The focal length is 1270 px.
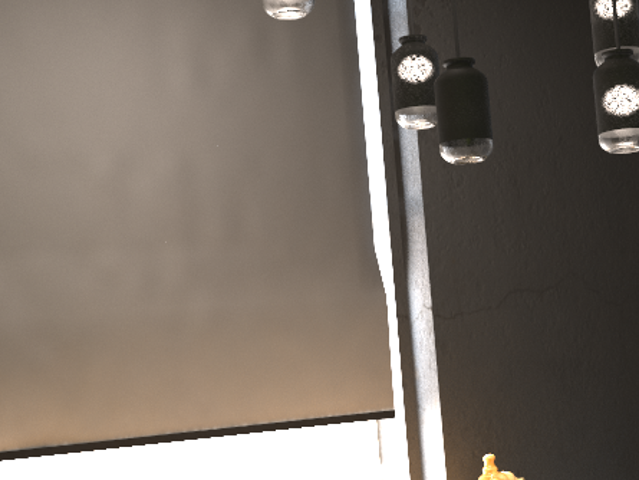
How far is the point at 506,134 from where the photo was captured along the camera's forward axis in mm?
4764

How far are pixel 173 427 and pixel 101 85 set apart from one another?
1.20m

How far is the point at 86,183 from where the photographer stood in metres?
4.43

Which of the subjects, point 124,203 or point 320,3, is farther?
point 320,3

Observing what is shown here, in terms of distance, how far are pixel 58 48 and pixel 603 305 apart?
2.21 m

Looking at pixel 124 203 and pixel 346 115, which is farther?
pixel 346 115

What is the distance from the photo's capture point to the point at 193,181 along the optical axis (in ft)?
15.0

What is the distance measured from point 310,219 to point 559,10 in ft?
4.21

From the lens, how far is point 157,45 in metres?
4.57

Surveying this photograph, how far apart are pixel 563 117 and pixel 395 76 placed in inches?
70.7

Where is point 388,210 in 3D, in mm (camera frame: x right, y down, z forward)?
(262, -111, 4801)

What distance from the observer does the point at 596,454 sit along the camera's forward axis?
4.74 meters

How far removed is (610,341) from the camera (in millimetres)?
4820

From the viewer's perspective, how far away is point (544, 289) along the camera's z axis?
474 centimetres

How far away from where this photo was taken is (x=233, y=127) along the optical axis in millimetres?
4632

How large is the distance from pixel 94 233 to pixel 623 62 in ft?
7.15

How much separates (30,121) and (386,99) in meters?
1.31

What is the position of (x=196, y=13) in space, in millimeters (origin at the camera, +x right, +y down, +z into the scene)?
(-436, -808, 4637)

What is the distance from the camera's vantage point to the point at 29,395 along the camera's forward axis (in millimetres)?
4273

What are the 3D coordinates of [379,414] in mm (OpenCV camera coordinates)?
(224, 646, 4692)
